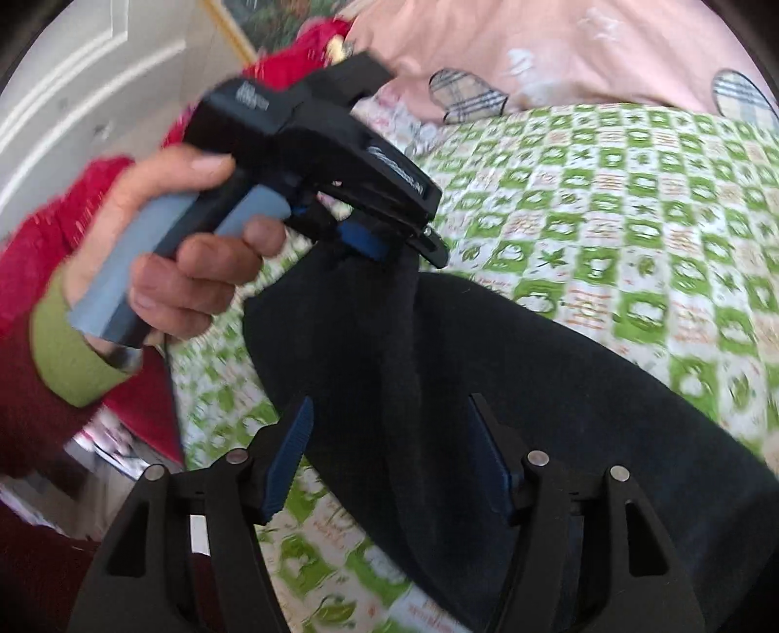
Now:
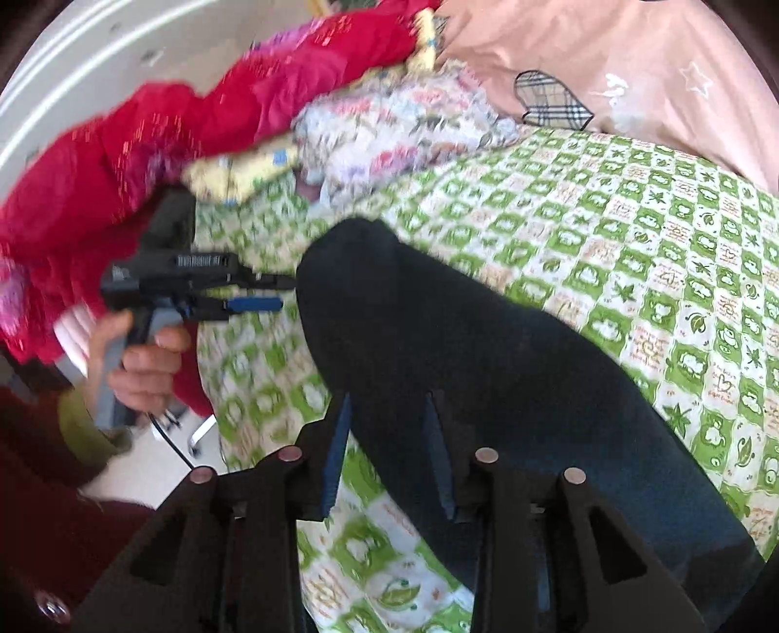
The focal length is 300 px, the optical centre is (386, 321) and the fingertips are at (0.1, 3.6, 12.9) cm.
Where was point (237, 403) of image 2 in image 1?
[201, 447]
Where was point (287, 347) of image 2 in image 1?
[236, 387]
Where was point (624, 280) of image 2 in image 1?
[553, 246]
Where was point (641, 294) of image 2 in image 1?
[573, 255]
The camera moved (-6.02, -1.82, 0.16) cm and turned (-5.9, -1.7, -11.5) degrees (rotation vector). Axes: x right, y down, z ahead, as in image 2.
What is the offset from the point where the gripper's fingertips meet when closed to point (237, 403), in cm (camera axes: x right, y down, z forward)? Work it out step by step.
Same point in image 1: (201, 447)
Lens distortion: too large to triangulate
Depth by eye ≈ 26.9 cm
Right of the camera ≈ -15.1 cm
Down from the camera ≈ 8.4 cm
From the fingertips = (right, down, depth) - fingertips = (-15.1, 8.4, 26.9) - (0.1, 3.6, 12.9) = (-15.2, 4.8, 14.0) cm
If I closed now, would that point be between the fingertips? no
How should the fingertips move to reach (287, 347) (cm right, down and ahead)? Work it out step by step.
Same point in image 1: (236, 387)
Lens distortion: too large to triangulate
Depth by eye ≈ 29.4 cm
Right of the camera ≈ -10.0 cm
Down from the camera ≈ 2.7 cm
From the fingertips = (right, down, depth) - fingertips = (-10.0, 2.7, 29.4) - (0.1, 3.6, 12.9) = (-10.1, -0.9, 16.5) cm
If I closed now, would that point be between the fingertips? no
